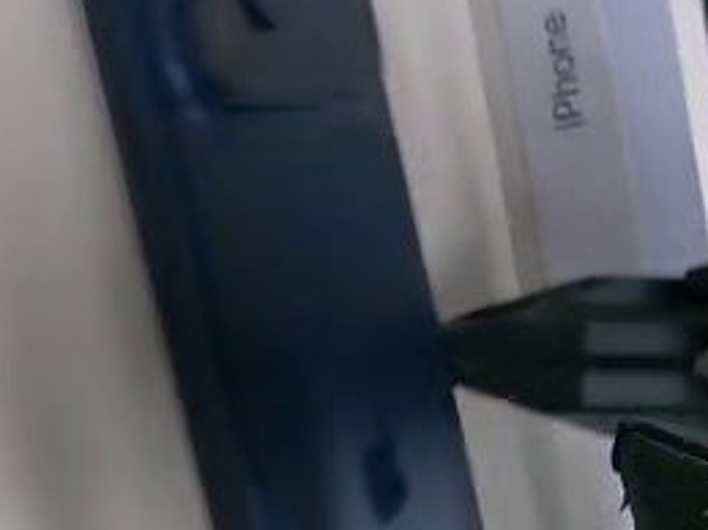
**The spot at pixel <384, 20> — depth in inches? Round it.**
Close to 9 inches.

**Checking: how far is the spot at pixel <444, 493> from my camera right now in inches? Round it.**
Approximately 8 inches.

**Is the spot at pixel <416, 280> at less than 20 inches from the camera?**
Yes.

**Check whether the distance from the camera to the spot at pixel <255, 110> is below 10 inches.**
Yes.

